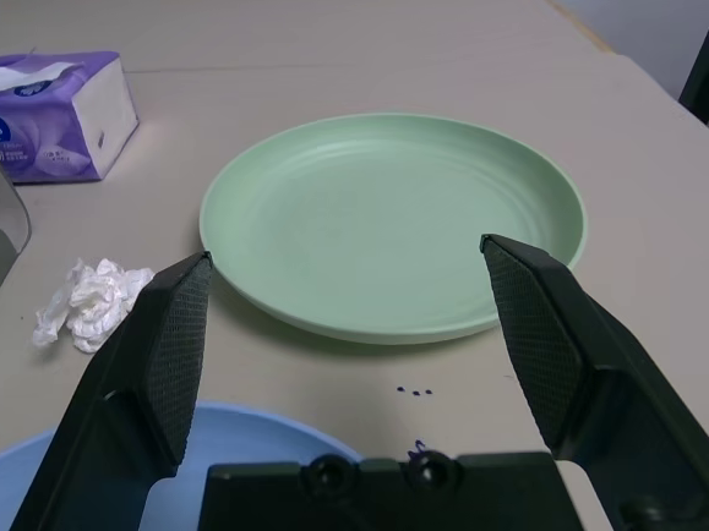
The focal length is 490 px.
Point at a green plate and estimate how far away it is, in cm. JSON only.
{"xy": [345, 224], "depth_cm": 26.9}
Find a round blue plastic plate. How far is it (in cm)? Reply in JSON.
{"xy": [232, 433], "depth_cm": 16.7}
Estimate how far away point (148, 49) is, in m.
0.547
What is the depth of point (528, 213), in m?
0.258
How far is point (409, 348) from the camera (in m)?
0.207
